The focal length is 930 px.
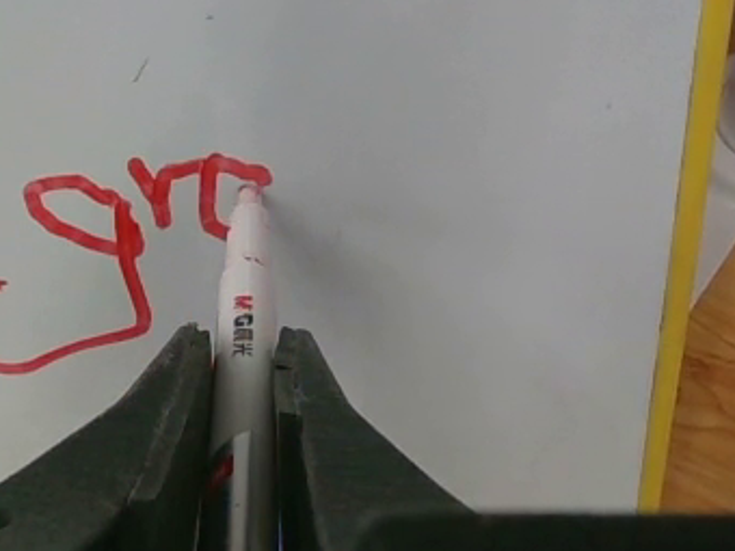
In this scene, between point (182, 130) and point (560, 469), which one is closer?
point (182, 130)

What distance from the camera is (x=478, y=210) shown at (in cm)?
19.5

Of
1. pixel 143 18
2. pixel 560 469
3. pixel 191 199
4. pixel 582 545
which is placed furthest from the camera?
pixel 560 469

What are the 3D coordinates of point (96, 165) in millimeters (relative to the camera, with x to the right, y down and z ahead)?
(-53, -22, 177)

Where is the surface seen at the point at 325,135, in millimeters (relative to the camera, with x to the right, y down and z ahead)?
(-9, -27, 180)

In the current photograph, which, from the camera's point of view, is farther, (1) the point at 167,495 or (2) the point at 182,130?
(2) the point at 182,130

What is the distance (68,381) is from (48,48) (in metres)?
0.08

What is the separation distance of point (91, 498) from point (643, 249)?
0.500 feet

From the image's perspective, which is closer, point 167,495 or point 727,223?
point 167,495

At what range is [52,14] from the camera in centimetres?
15.9

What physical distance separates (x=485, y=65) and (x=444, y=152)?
0.02 m

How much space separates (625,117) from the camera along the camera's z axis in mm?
186

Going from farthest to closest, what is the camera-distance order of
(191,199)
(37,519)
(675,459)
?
(675,459)
(191,199)
(37,519)

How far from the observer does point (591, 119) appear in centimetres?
18.6

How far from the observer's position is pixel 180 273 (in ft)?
0.64

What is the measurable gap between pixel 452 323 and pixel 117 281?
0.244ft

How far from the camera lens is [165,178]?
18.1 cm

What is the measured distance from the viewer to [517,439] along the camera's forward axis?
237mm

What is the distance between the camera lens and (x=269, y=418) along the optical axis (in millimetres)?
128

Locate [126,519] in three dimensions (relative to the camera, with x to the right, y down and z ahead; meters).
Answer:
(-0.020, 0.020, 0.075)

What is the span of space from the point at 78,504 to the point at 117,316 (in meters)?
0.12

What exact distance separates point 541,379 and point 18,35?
0.457ft

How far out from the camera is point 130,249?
190mm
